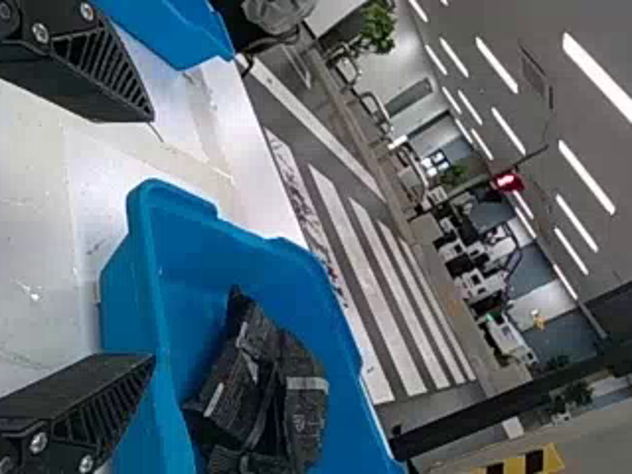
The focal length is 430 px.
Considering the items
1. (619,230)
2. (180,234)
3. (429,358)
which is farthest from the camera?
(619,230)

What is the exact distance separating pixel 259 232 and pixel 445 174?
307.23 inches

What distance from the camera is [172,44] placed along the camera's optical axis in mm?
527

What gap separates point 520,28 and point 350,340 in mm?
5794

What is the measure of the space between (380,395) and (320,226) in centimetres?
134.6

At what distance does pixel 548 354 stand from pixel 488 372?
399.8 cm

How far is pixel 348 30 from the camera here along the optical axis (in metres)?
7.43

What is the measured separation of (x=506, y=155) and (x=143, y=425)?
8.08m

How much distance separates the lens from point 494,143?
742.2cm

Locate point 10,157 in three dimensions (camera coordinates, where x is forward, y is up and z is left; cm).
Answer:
(26.9, 5.1, 19.6)

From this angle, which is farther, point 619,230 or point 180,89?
point 619,230

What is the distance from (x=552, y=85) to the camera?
5.15 m

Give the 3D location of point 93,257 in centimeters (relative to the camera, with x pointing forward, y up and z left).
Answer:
(28.9, -1.4, 15.1)

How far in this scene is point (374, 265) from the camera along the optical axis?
4.21 m

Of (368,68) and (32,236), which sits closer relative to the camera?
(32,236)

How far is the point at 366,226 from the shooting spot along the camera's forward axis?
485.6 cm

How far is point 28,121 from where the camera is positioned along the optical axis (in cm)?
29.9

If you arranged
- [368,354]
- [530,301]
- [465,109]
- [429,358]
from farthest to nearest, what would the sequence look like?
[530,301], [465,109], [429,358], [368,354]

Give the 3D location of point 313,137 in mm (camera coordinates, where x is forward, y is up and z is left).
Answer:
(4910, 1144, 38)

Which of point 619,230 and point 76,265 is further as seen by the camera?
point 619,230

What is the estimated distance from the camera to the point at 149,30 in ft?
1.65

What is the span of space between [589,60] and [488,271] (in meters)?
5.59

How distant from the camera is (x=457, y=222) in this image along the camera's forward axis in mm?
8605
